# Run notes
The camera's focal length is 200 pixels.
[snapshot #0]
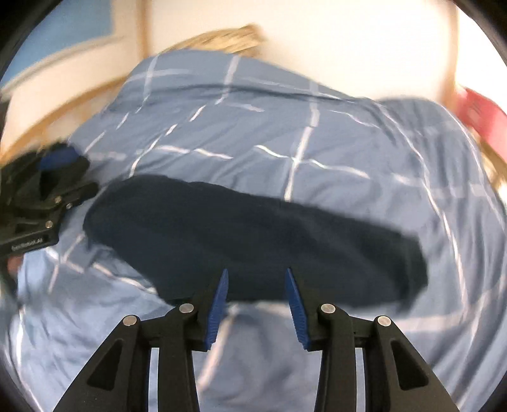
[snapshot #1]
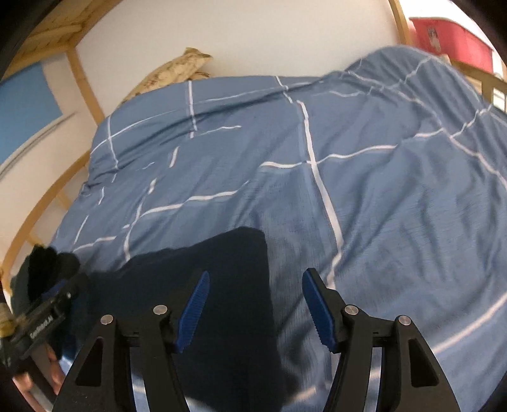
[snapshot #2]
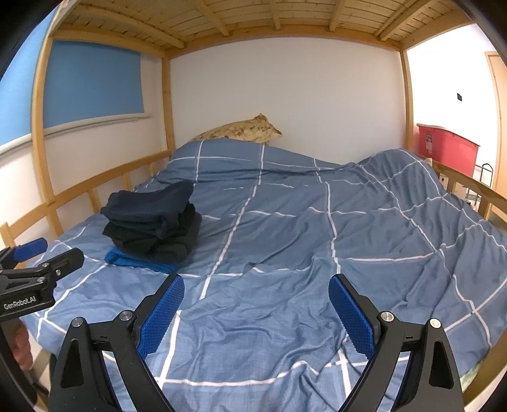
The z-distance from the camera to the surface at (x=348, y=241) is 50.7 centimeters.
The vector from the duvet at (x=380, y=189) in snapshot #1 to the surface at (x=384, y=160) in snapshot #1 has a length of 6.8 centimeters.
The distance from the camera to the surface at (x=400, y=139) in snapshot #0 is 42.6 centimeters.
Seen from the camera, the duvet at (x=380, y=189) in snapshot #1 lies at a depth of 20.2 centimeters.
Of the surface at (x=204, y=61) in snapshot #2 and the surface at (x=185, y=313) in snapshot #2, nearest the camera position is the surface at (x=185, y=313) in snapshot #2.
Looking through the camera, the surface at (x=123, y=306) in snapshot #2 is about 29.5 centimeters away.
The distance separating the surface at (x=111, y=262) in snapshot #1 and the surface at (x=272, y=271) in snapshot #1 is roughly 27.8 centimeters.
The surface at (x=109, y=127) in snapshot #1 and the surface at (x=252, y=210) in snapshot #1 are 69.1 centimeters apart.
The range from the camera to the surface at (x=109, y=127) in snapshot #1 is 52.1 centimeters.
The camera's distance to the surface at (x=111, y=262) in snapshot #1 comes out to 26.4 centimeters.
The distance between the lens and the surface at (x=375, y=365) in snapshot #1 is 9.0 centimeters.
